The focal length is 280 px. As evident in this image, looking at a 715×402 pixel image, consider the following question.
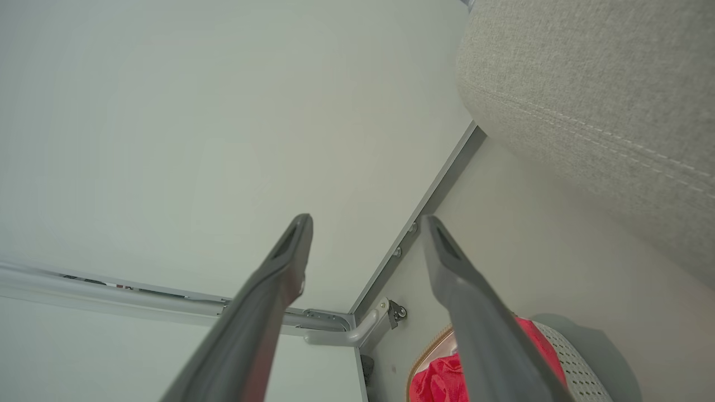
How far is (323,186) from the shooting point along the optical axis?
0.691m

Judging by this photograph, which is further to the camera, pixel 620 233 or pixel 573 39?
pixel 620 233

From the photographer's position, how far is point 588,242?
16.92 inches

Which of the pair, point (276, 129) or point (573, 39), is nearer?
point (573, 39)

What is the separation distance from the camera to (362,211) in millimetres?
750

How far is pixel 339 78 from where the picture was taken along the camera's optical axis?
1.851 feet

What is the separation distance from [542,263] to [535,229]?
66mm

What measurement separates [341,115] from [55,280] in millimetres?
778

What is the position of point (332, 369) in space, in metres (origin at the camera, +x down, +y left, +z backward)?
(0.473, 0.067, -0.761)

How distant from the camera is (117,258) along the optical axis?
0.689m

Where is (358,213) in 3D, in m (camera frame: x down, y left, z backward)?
(0.036, -0.006, -0.752)

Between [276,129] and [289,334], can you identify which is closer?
[276,129]

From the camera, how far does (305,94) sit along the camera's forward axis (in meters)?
0.570

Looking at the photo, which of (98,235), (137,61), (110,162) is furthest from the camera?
(98,235)

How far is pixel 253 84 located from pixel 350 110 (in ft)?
0.668

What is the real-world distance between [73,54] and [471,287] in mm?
708

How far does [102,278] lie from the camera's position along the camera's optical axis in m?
0.717

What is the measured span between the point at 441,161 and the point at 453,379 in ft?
1.583

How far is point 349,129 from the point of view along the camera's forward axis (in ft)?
2.049

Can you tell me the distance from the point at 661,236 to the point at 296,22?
22.69 inches

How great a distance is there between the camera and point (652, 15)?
131 millimetres

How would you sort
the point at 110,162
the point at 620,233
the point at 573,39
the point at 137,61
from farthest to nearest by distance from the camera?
1. the point at 110,162
2. the point at 137,61
3. the point at 620,233
4. the point at 573,39

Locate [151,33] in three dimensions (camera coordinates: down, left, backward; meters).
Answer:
(-0.295, 0.362, -0.464)
